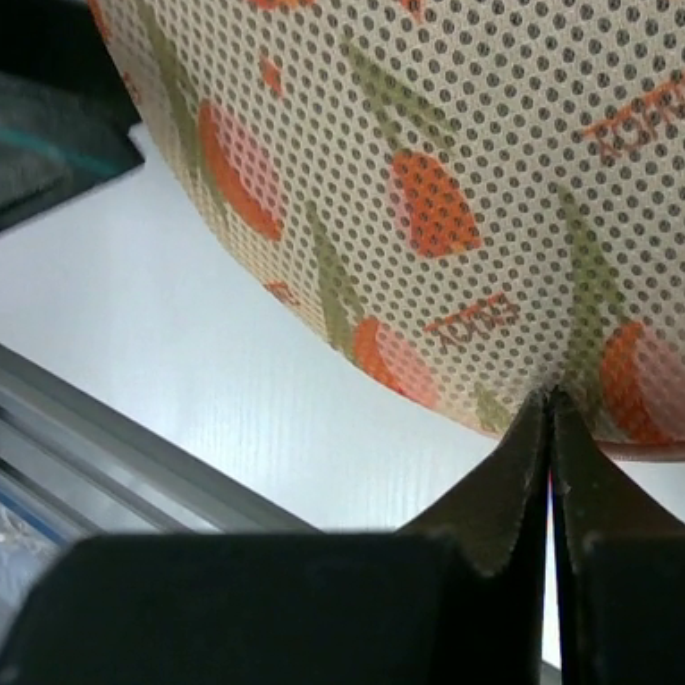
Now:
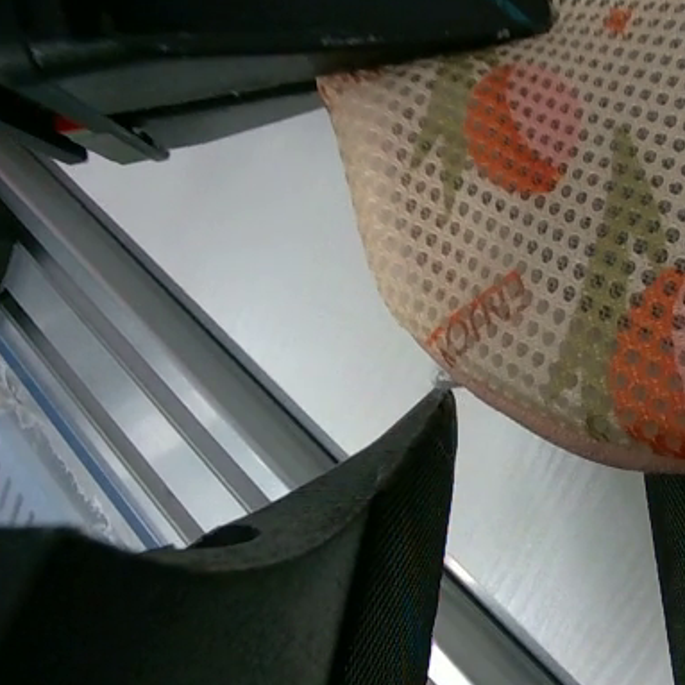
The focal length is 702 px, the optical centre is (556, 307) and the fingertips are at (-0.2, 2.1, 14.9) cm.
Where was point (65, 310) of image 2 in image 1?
[36, 452]
